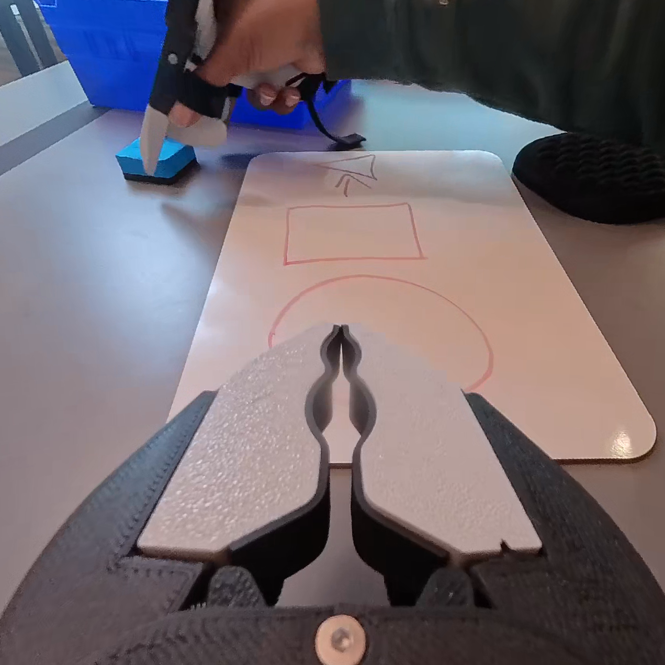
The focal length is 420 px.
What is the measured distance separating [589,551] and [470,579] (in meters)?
0.020

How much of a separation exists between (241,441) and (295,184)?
321 millimetres

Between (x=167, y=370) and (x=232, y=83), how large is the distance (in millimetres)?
270

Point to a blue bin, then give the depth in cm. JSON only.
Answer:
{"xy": [112, 37], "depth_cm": 44.5}

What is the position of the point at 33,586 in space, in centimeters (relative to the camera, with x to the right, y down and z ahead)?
(-4.2, 3.6, 5.8)

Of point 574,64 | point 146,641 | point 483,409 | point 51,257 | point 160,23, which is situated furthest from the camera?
point 160,23

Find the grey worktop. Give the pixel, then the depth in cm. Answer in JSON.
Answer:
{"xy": [4, 341], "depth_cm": 24.5}

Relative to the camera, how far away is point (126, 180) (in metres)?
0.383

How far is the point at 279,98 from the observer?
13.82 inches

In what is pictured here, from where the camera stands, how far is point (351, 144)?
423 mm

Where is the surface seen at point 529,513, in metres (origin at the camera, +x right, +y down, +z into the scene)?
(0.033, 0.030, 0.067)

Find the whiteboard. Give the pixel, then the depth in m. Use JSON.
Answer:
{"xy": [548, 315], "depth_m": 0.248}

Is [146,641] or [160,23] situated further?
[160,23]

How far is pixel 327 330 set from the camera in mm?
119

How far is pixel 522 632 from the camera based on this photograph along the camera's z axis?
1.90 inches

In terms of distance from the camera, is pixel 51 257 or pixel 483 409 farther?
pixel 51 257

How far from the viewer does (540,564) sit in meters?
0.060

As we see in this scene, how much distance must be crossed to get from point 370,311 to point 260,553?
199 mm

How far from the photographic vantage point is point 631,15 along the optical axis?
25.2 cm

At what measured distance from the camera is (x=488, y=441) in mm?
82
